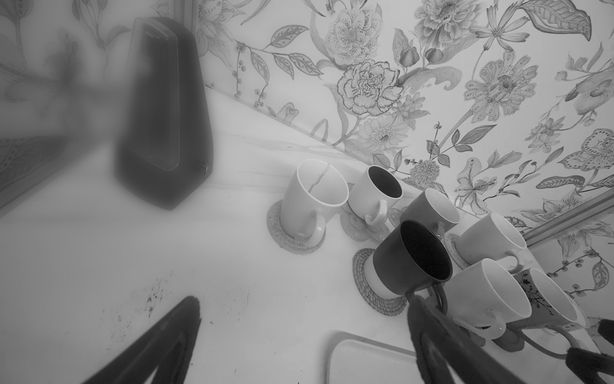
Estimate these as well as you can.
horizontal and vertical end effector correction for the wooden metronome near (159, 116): 0.16 m left; 0.05 m up
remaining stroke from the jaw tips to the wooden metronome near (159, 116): 0.19 m
